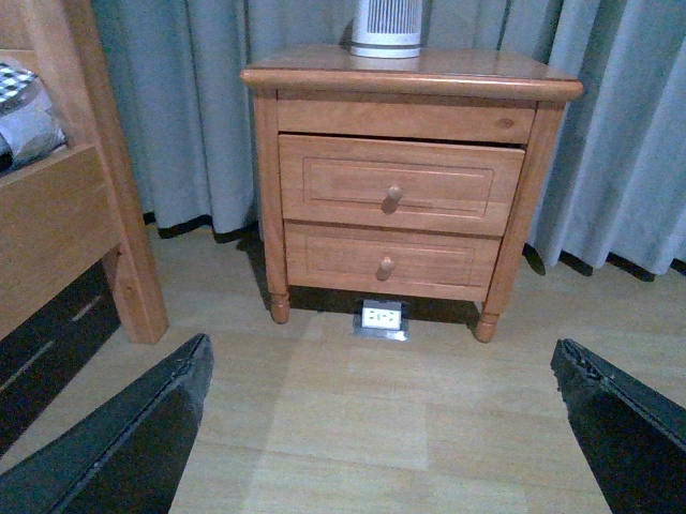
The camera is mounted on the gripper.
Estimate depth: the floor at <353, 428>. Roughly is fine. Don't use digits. six hundred eighty-two millimetres
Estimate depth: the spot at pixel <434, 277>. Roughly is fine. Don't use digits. seven hundred fifty-nine millimetres
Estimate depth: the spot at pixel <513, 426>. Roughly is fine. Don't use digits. six hundred eighty-eight millimetres
